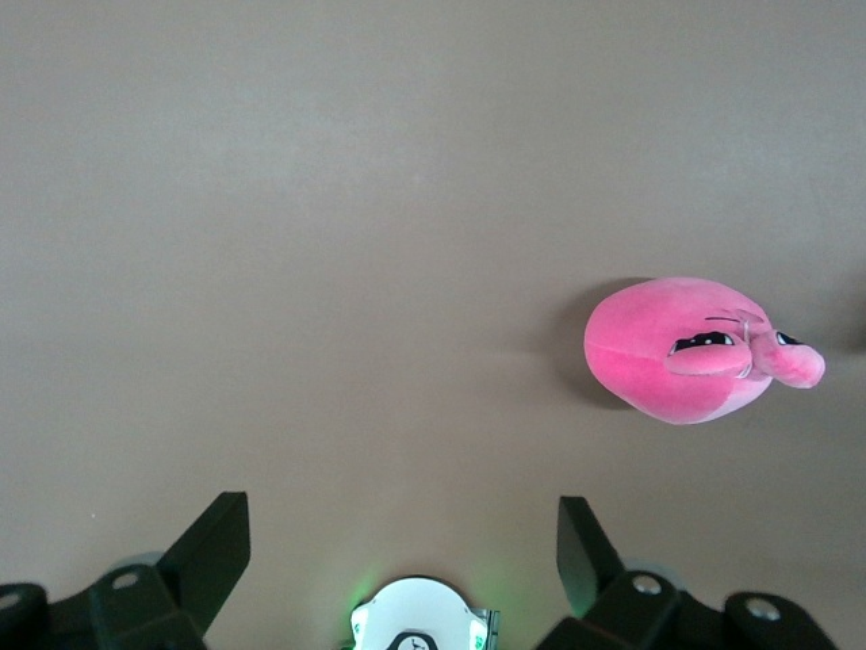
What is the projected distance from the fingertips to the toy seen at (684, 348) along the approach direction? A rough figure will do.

About 11 in, forward only.

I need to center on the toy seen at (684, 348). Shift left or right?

Easy: right.

